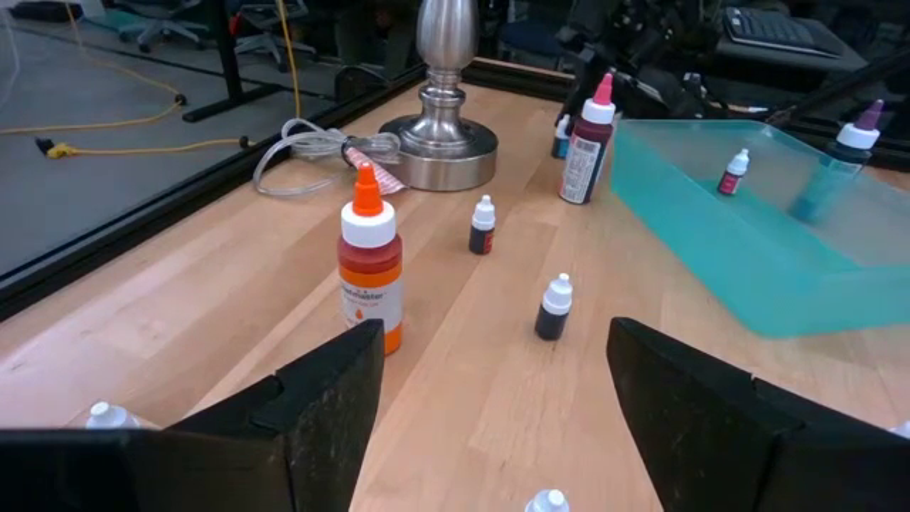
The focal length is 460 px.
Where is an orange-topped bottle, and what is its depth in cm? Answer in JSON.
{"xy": [367, 241], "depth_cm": 23.2}
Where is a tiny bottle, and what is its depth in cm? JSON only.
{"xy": [485, 211], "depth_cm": 35.8}
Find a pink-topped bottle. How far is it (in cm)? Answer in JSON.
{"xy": [592, 132], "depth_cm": 41.3}
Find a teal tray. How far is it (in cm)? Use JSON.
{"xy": [804, 276], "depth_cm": 28.7}
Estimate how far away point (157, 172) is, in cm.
221.7
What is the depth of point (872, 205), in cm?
42.4
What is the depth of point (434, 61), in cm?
42.4
